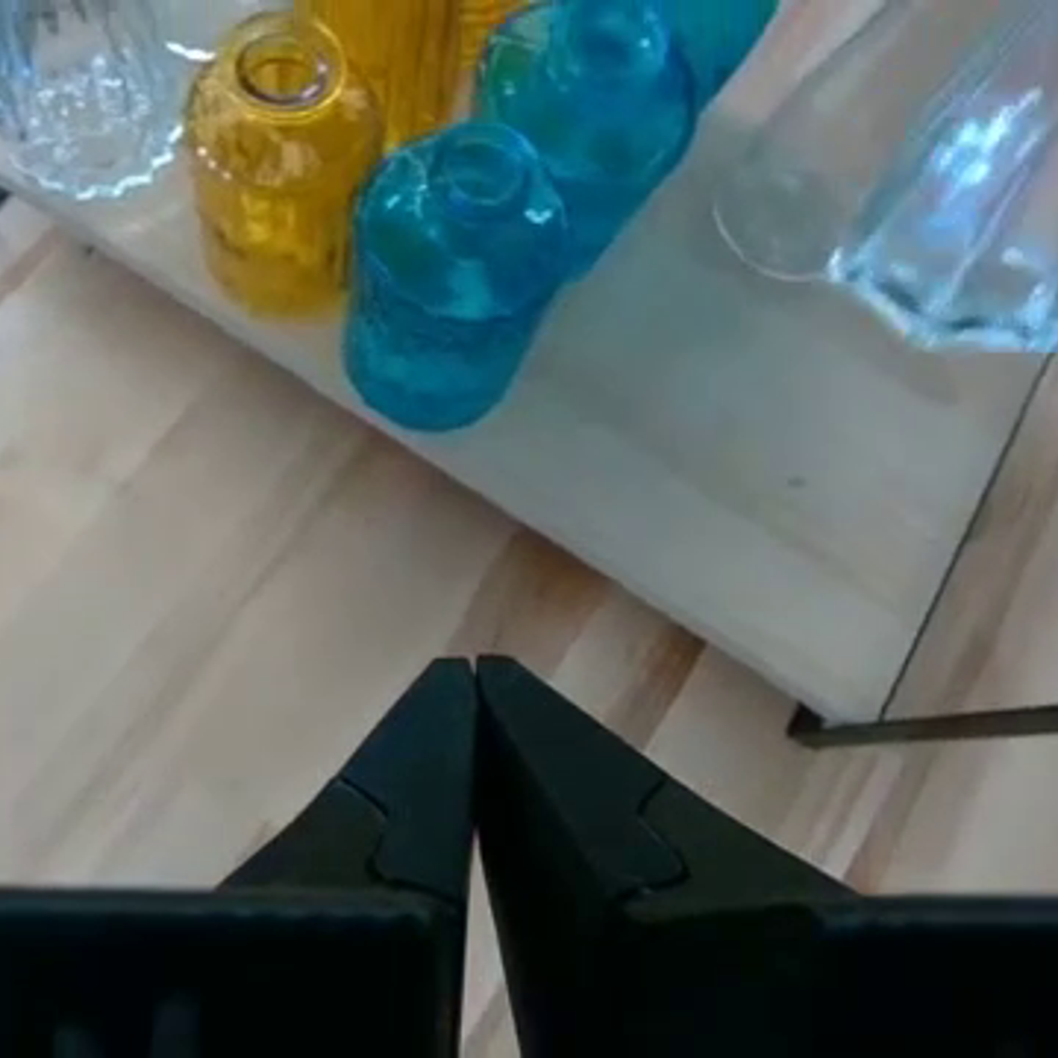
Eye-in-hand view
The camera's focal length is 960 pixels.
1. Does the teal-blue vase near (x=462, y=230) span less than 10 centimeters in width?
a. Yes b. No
a.
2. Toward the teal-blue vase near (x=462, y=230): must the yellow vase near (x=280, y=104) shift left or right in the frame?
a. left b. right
b.
